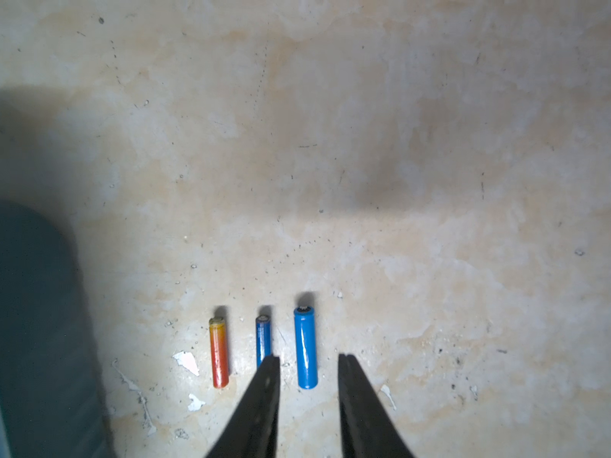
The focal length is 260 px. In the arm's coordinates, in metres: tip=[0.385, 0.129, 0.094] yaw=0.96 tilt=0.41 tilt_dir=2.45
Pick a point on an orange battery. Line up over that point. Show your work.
Orange battery: pixel (219, 353)
Spot straight below the gripper: (294, 297)
Error right in the picture ≈ -0.050 m
Error up in the picture ≈ -0.031 m
Picture right, in the arm's axes = (cos(yaw), sin(yaw)) = (cos(0.96), sin(0.96)) = (0.574, 0.819)
Picture up, in the arm's axes = (-sin(yaw), cos(yaw)) = (-0.819, 0.574)
Move = error right × picture right + error up × picture up = -0.050 × (0.574, 0.819) + (-0.031) × (-0.819, 0.574) = (-0.003, -0.059) m
New position = tip + move = (0.385, 0.129) + (-0.003, -0.059) = (0.382, 0.070) m
Length of the move = √((-0.003)² + (-0.059)²) = 0.059 m
Lined up before moving (within 0.02 m)? 0.059 ≥ 0.02, so no
